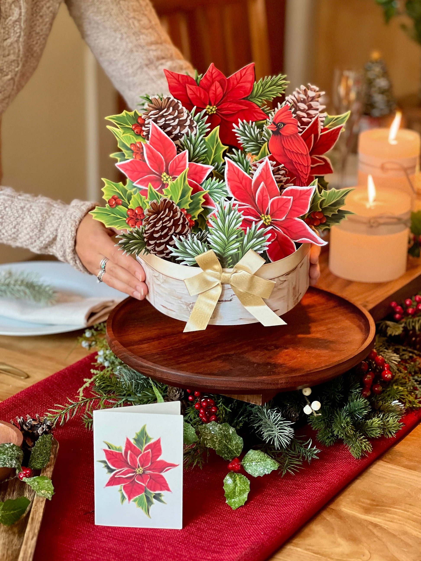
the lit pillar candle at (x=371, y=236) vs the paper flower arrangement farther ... the lit pillar candle
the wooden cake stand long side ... 288 millimeters
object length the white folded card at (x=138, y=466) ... 120 millimeters
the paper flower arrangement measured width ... 257 millimeters
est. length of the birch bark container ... 172 millimeters
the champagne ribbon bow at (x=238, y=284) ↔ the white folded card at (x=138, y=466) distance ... 213 millimeters
